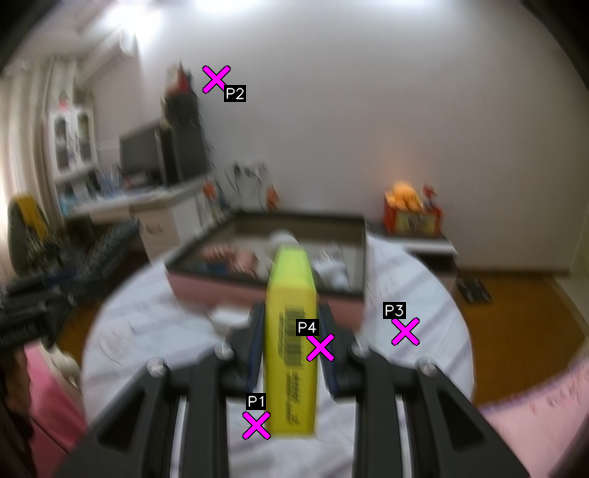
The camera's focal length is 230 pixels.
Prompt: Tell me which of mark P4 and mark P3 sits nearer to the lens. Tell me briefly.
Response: Mark P4, by the look of it.

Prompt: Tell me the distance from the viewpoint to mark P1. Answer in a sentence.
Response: It's about 0.148 m away.

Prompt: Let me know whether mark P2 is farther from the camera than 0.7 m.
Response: yes

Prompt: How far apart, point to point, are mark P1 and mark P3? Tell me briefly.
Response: Looks like 0.187 m.

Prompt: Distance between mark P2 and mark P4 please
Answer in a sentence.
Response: My estimate is 1.589 m.

